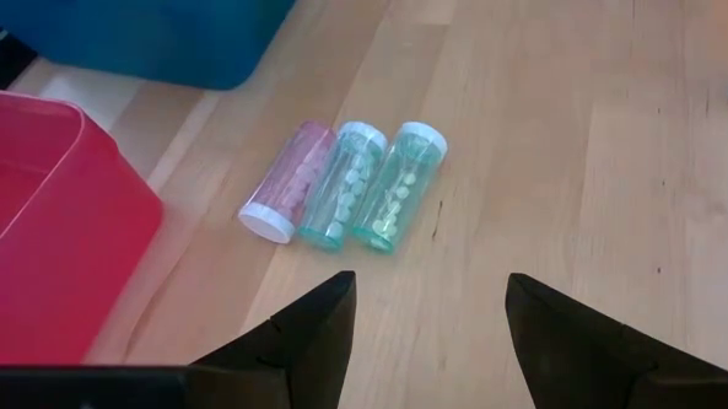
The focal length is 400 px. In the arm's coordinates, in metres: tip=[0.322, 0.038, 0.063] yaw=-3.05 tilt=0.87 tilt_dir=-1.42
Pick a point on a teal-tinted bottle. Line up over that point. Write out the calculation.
Teal-tinted bottle: pixel (419, 149)
Going straight down, the gripper lands at: (433, 353)
Gap right in the image ≈ -0.002 m
Gap up in the image ≈ 0.093 m
Image right, in the arm's axes = (cos(yaw), sin(yaw)) = (cos(-3.05), sin(-3.05)) = (-0.996, -0.091)
Image up, in the arm's axes = (-sin(yaw), cos(yaw)) = (0.091, -0.996)
Move = gap right · image right + gap up · image up = -0.002 · (-0.996, -0.091) + 0.093 · (0.091, -0.996) = (0.010, -0.092) m
Target = tip + move = (0.322, 0.038) + (0.010, -0.092) = (0.332, -0.054) m
Length of the move = √(0.010² + (-0.092)²) = 0.093 m
Lined up before the move (within 0.02 m)? 0.093 ≥ 0.02, so no
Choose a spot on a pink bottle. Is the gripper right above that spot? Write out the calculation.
Pink bottle: pixel (271, 213)
Going straight down, the gripper lands at: (433, 353)
Gap right in the image ≈ -0.072 m
Gap up in the image ≈ 0.060 m
Image right, in the arm's axes = (cos(yaw), sin(yaw)) = (cos(-3.05), sin(-3.05)) = (-0.996, -0.091)
Image up, in the arm's axes = (-sin(yaw), cos(yaw)) = (0.091, -0.996)
Move = gap right · image right + gap up · image up = -0.072 · (-0.996, -0.091) + 0.060 · (0.091, -0.996) = (0.077, -0.053) m
Target = tip + move = (0.322, 0.038) + (0.077, -0.053) = (0.399, -0.015) m
Length of the move = √(0.077² + (-0.053)²) = 0.093 m
Lined up (within 0.02 m)? 0.093 ≥ 0.02, so no
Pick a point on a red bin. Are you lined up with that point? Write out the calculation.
Red bin: pixel (80, 206)
Going straight down, the gripper lands at: (433, 353)
Gap right in the image ≈ -0.143 m
Gap up in the image ≈ 0.050 m
Image right, in the arm's axes = (cos(yaw), sin(yaw)) = (cos(-3.05), sin(-3.05)) = (-0.996, -0.091)
Image up, in the arm's axes = (-sin(yaw), cos(yaw)) = (0.091, -0.996)
Move = gap right · image right + gap up · image up = -0.143 · (-0.996, -0.091) + 0.050 · (0.091, -0.996) = (0.147, -0.037) m
Target = tip + move = (0.322, 0.038) + (0.147, -0.037) = (0.469, 0.001) m
Length of the move = √(0.147² + (-0.037)²) = 0.152 m
Lined up (within 0.02 m)? 0.152 ≥ 0.02, so no
